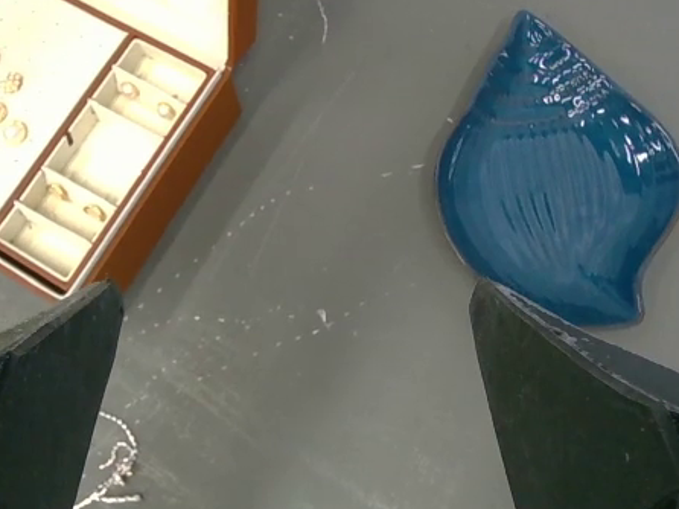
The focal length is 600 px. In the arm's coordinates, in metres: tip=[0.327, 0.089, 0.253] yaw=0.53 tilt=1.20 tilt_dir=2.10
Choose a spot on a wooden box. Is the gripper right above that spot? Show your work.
Wooden box: at (31, 93)
Going straight down, the gripper lands at: (297, 370)
Gap right in the image ≈ -0.165 m
Gap up in the image ≈ 0.157 m
Image right, in the arm's axes = (cos(yaw), sin(yaw)) = (cos(0.53), sin(0.53)) = (0.863, 0.506)
Image up, in the arm's axes = (-sin(yaw), cos(yaw)) = (-0.506, 0.863)
Move = gap right · image right + gap up · image up = -0.165 · (0.863, 0.506) + 0.157 · (-0.506, 0.863) = (-0.222, 0.052) m
New position = tip + move = (0.327, 0.089) + (-0.222, 0.052) = (0.105, 0.141) m
Length of the move = √((-0.222)² + 0.052²) = 0.228 m
Lined up (within 0.02 m)? 0.228 ≥ 0.02, so no
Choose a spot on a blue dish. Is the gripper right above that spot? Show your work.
Blue dish: at (562, 180)
Going straight down, the gripper lands at: (297, 370)
Gap right in the image ≈ 0.172 m
Gap up in the image ≈ 0.120 m
Image right, in the arm's axes = (cos(yaw), sin(yaw)) = (cos(0.53), sin(0.53)) = (0.863, 0.506)
Image up, in the arm's axes = (-sin(yaw), cos(yaw)) = (-0.506, 0.863)
Move = gap right · image right + gap up · image up = 0.172 · (0.863, 0.506) + 0.120 · (-0.506, 0.863) = (0.088, 0.191) m
New position = tip + move = (0.327, 0.089) + (0.088, 0.191) = (0.415, 0.280) m
Length of the move = √(0.088² + 0.191²) = 0.210 m
Lined up (within 0.02 m)? 0.210 ≥ 0.02, so no
